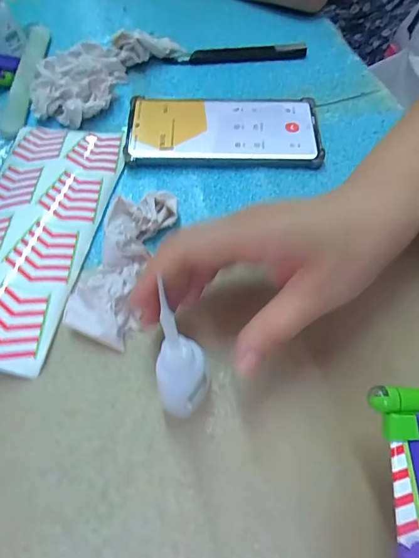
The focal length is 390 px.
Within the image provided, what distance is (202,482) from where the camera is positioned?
0.687 ft

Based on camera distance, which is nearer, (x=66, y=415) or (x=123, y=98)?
(x=66, y=415)

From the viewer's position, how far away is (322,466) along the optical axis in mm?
214

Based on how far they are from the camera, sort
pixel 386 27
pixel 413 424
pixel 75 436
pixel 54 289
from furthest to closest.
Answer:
1. pixel 386 27
2. pixel 54 289
3. pixel 75 436
4. pixel 413 424

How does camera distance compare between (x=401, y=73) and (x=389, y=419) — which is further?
(x=401, y=73)

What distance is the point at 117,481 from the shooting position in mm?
210

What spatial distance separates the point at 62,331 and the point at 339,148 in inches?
10.77

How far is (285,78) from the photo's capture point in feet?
1.311

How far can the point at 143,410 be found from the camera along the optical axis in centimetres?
22.9

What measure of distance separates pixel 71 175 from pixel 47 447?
0.650 ft

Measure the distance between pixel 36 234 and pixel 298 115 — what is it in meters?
0.242

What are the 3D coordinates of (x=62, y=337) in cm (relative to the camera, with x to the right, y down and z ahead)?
(-9.4, 3.8, 25.1)

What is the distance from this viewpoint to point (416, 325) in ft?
0.869

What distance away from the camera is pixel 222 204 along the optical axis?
313mm

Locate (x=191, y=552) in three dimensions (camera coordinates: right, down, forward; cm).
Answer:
(-0.9, 13.6, 19.4)

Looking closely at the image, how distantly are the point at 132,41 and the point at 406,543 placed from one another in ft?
1.442

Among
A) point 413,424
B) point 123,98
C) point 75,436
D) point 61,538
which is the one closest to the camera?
point 413,424

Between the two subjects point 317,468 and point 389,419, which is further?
point 317,468

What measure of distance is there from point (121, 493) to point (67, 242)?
0.167m

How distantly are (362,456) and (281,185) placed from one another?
208mm

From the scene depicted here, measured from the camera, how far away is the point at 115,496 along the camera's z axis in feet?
0.677

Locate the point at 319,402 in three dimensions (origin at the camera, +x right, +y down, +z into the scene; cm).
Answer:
(6.5, 7.3, 22.9)

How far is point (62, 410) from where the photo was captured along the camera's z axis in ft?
0.757
